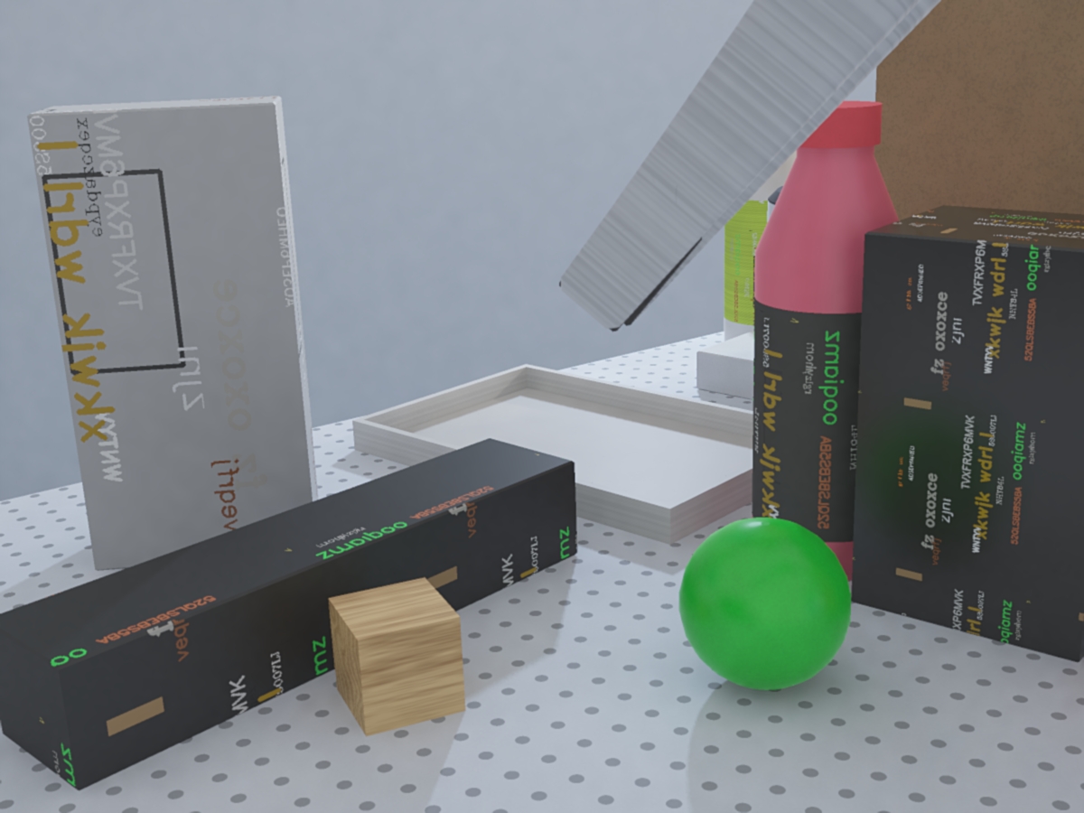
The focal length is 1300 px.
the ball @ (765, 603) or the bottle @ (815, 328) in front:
The ball
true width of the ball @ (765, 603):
49 millimeters
